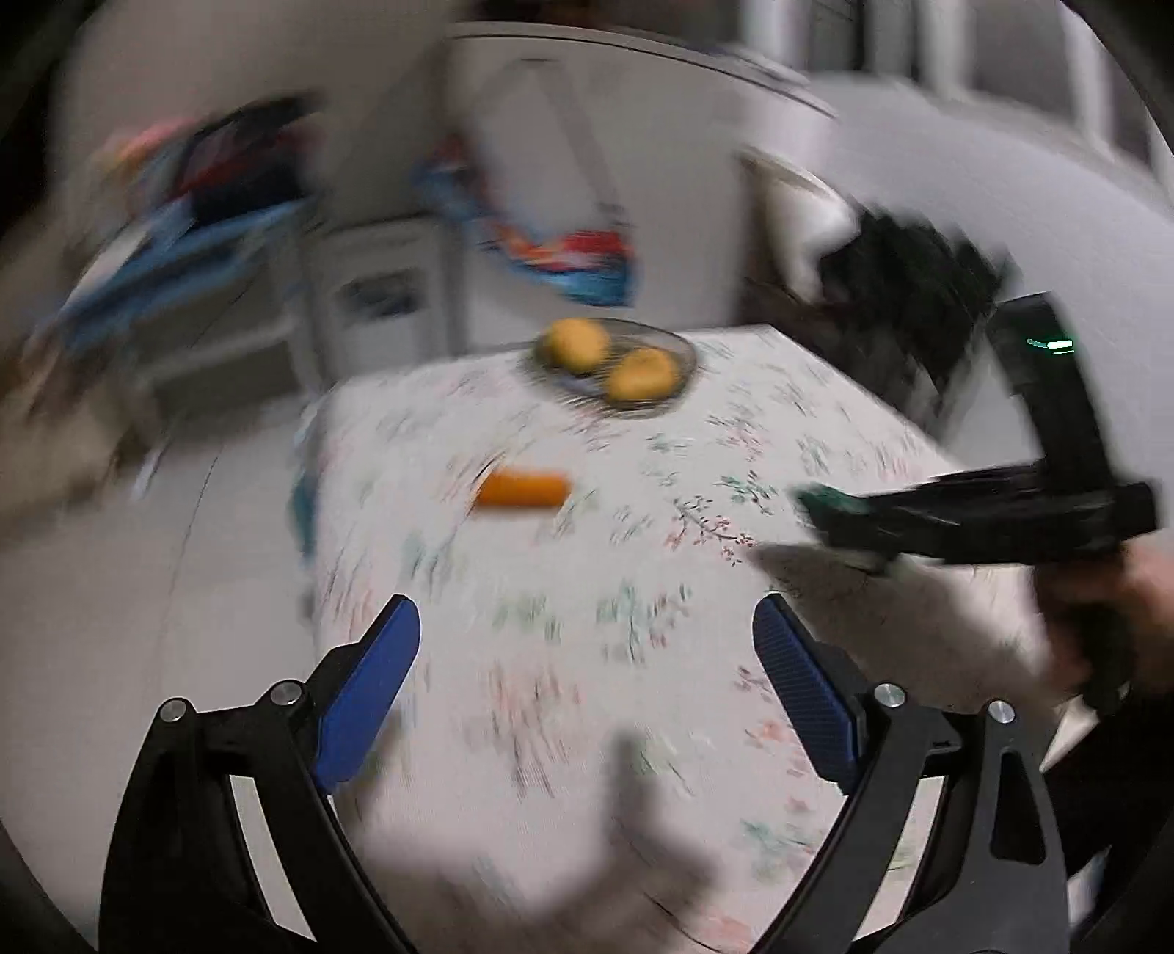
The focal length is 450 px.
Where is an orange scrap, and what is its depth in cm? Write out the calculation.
Pixel: (522, 490)
Edge pixels: (479, 487), (570, 488)
Size in pixels = √((570 − 479)² + (488 − 487)²) = 91 px
Actual size ≈ 5.0 cm
Distance from the camera = focal length × actual size ÷ size in pixels = 450 × 5.0 ÷ 91 = 24.7 cm
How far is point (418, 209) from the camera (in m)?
1.034
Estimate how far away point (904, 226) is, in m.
0.786
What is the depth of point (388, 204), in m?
0.993
